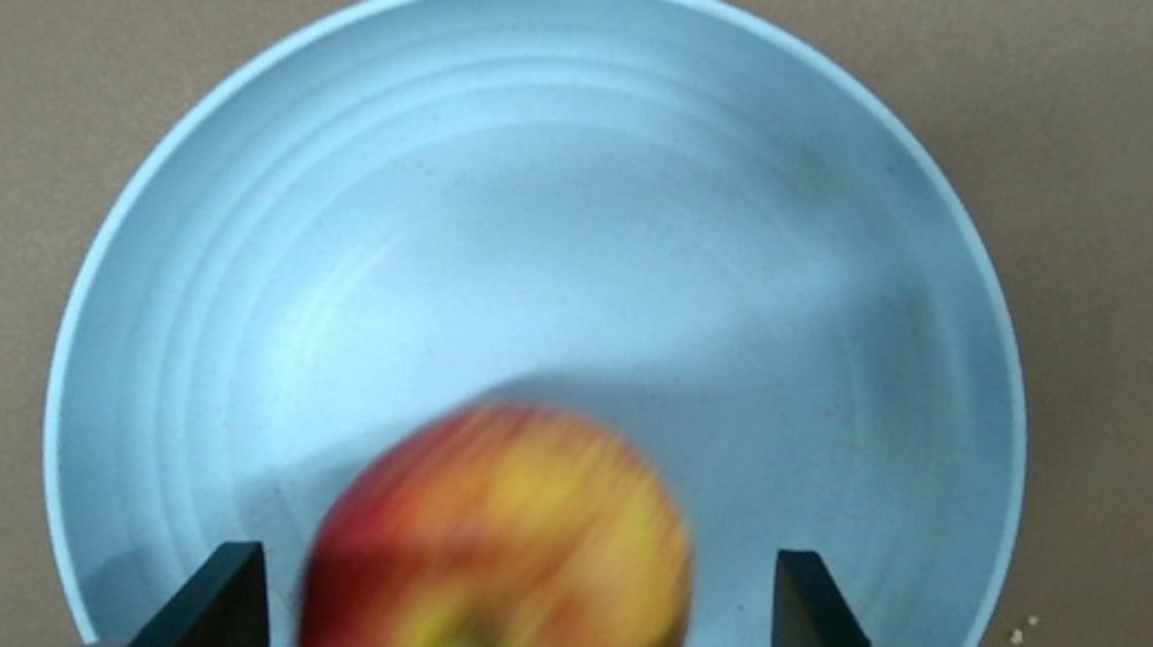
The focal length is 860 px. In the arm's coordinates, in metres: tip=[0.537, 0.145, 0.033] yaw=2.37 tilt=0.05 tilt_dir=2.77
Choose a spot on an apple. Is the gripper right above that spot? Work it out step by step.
Apple: at (497, 577)
Going straight down, the gripper lands at: (522, 600)
Gap right in the picture ≈ -0.003 m
Gap up in the picture ≈ 0.015 m
Picture right, in the arm's axes = (cos(yaw), sin(yaw)) = (cos(2.37), sin(2.37)) = (-0.717, 0.697)
Picture up, in the arm's axes = (-sin(yaw), cos(yaw)) = (-0.697, -0.717)
Move = gap right × picture right + gap up × picture up = -0.003 × (-0.717, 0.697) + 0.015 × (-0.697, -0.717) = (-0.008, -0.013) m
Goal = tip + move = (0.537, 0.145) + (-0.008, -0.013) = (0.529, 0.132) m
Length of the move = √((-0.008)² + (-0.013)²) = 0.015 m
Lined up (within 0.02 m)? 0.015 < 0.02, so yes
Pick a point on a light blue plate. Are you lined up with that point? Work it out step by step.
Light blue plate: at (577, 189)
Going straight down, the gripper lands at: (522, 600)
Gap right in the picture ≈ 0.012 m
Gap up in the picture ≈ 0.079 m
Picture right, in the arm's axes = (cos(yaw), sin(yaw)) = (cos(2.37), sin(2.37)) = (-0.717, 0.697)
Picture up, in the arm's axes = (-sin(yaw), cos(yaw)) = (-0.697, -0.717)
Move = gap right × picture right + gap up × picture up = 0.012 × (-0.717, 0.697) + 0.079 × (-0.697, -0.717) = (-0.064, -0.048) m
Goal = tip + move = (0.537, 0.145) + (-0.064, -0.048) = (0.473, 0.097) m
Length of the move = √((-0.064)² + (-0.048)²) = 0.080 m
Lined up (within 0.02 m)? 0.080 ≥ 0.02, so no
